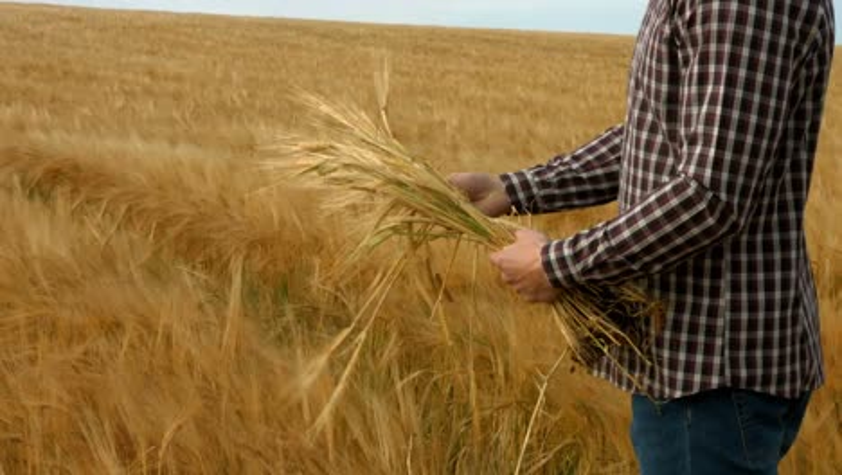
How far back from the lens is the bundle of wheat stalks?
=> 2.36 m
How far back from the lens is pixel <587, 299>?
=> 2.26 m
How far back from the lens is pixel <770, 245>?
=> 2.12 m
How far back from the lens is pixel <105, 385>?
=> 2.82 m
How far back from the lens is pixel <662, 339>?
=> 2.19 m
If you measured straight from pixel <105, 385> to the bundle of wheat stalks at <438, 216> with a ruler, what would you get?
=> 0.84 m
